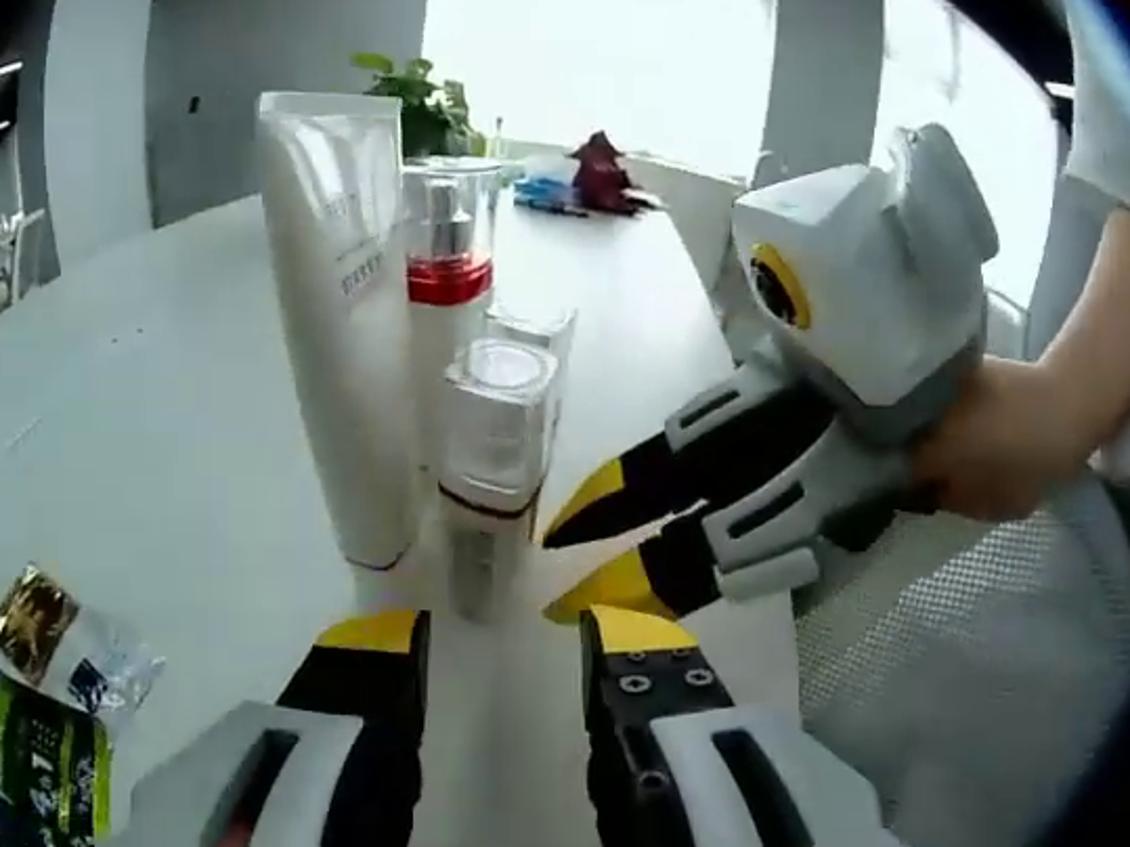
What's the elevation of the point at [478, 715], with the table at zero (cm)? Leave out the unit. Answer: 0.0
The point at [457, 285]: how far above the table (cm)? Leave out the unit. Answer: 12.5
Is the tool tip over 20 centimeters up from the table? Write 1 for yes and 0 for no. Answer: 0.
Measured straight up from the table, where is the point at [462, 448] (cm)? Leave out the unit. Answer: 10.0
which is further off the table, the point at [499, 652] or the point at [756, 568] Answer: point at [756, 568]
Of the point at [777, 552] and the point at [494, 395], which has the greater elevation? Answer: point at [494, 395]
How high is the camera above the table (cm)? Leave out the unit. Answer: 17.9
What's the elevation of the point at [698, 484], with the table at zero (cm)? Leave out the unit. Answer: 6.7
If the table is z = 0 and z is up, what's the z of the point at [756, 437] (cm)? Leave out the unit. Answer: 9.2
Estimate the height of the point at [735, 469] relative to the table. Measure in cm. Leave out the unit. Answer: 7.7
